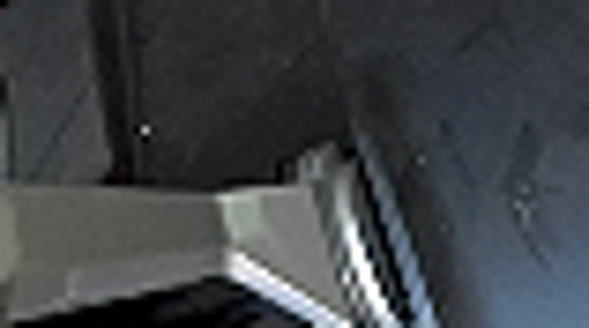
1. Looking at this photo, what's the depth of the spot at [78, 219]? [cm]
18.2 centimetres
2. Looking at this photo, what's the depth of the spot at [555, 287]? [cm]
37.0 centimetres
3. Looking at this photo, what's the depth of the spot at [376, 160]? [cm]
38.3 centimetres
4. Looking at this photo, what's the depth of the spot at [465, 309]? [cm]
38.5 centimetres
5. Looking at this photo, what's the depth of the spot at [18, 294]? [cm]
15.5 centimetres
